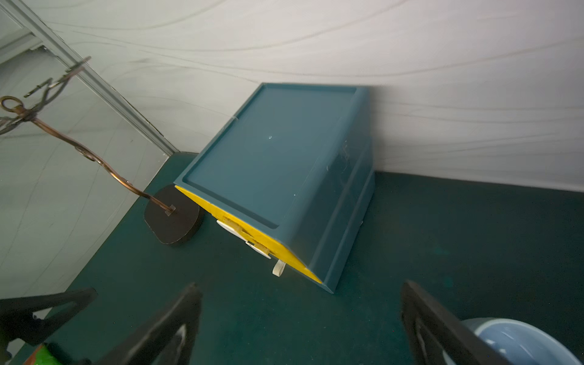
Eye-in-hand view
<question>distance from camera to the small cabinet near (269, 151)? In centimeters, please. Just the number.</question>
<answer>24.8</answer>
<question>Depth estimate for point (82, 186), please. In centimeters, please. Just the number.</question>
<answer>58.1</answer>
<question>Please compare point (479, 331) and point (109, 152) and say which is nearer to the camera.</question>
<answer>point (479, 331)</answer>
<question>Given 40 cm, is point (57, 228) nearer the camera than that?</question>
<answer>no</answer>
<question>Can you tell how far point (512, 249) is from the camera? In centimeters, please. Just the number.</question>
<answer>30.8</answer>
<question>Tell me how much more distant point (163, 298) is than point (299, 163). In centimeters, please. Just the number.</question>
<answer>21.4</answer>
